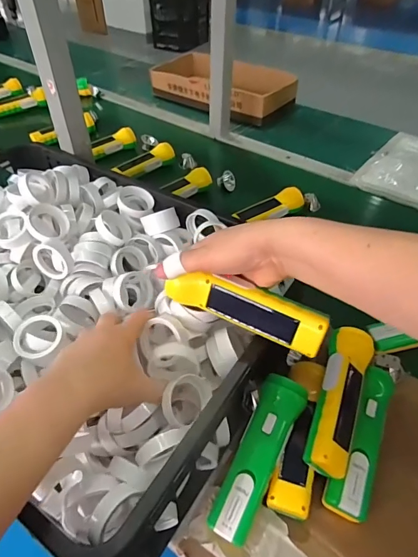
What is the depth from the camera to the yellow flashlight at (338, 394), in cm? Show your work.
Opposite edges: (358, 328), (322, 474)
Real span parallel to the image plane ≈ 16.6 cm
Apparent span = sqrt((358 - 322)^2 + (474 - 328)^2) = 150 px
Focal length ≈ 380 px
Depth = focal length * real span / apparent span = 380 * 16.6 / 150 = 42.1 cm
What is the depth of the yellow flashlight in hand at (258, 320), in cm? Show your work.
Opposite edges: (165, 281), (321, 346)
Real span parallel to the image plane ≈ 16.7 cm
Apparent span = sqrt((321 - 165)^2 + (346 - 281)^2) = 169 px
Depth = focal length * real span / apparent span = 380 * 16.7 / 169 = 37.6 cm
